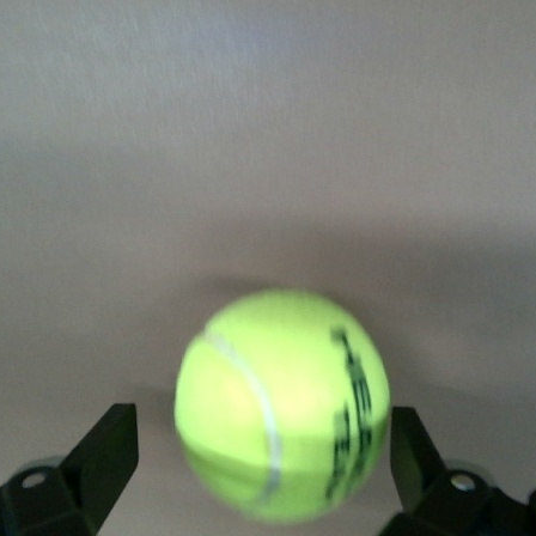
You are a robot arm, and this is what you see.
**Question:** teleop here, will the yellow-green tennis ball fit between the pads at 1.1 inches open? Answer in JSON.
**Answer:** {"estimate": false}

